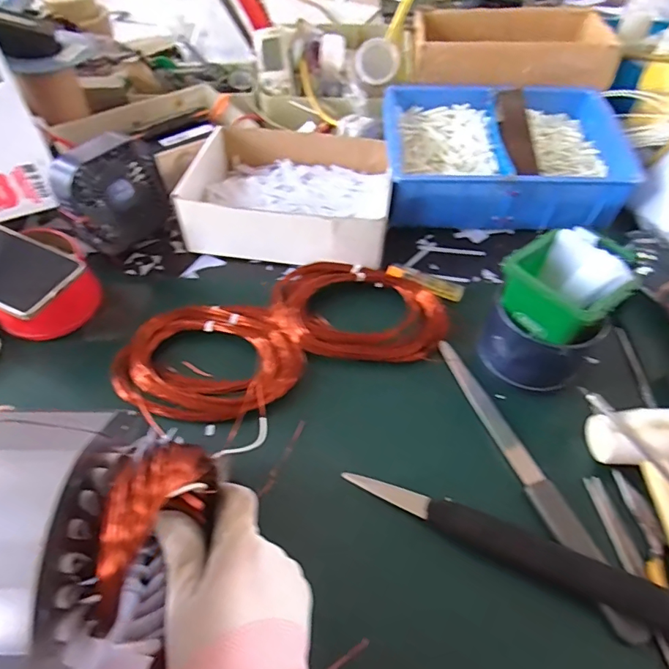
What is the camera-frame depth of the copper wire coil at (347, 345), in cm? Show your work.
Edges: (271, 300), (449, 328)
Physical size across the line of sight ≈ 19.3 cm
Apparent size = sqrt((449 - 271)^2 + (328 - 300)^2) = 180 px
Focal length ≈ 480 px
Distance = focal length * physical size / apparent size = 480 * 19.3 / 180 = 51.5 cm
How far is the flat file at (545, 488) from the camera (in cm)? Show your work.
Edges: (444, 340), (643, 645)
Physical size across the line of sight ≈ 31.2 cm
Apparent size = sqrt((643 - 444)^2 + (645 - 340)^2) = 364 px
Distance = focal length * physical size / apparent size = 480 * 31.2 / 364 = 41.1 cm
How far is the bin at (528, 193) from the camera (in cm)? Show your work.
Edges: (388, 160), (639, 160)
Physical size across the line of sight ≈ 33.5 cm
Apparent size = 639 - 388 = 251 px
Distance = focal length * physical size / apparent size = 480 * 33.5 / 251 = 64.1 cm
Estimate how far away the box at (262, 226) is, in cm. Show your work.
Edges: (172, 190), (389, 207)
Physical size across the line of sight ≈ 27.8 cm
Apparent size = sqrt((389 - 172)^2 + (207 - 190)^2) = 218 px
Distance = focal length * physical size / apparent size = 480 * 27.8 / 218 = 61.2 cm
